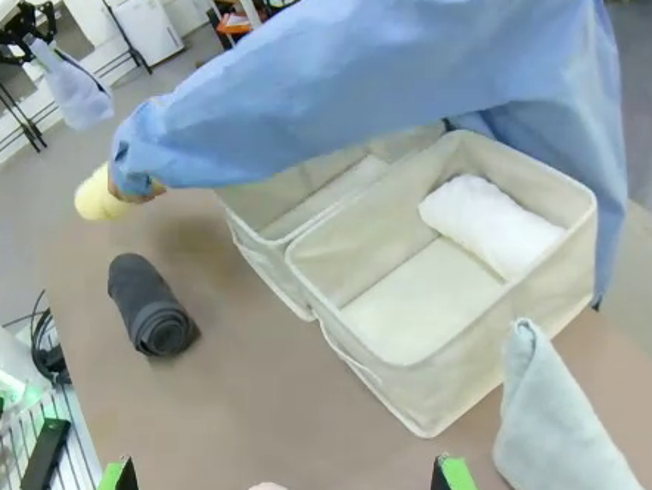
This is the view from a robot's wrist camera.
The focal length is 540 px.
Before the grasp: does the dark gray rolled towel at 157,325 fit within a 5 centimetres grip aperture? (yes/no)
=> No
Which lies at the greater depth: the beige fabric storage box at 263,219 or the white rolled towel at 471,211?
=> Comparing the white rolled towel at 471,211 and the beige fabric storage box at 263,219, the more distant object is the beige fabric storage box.
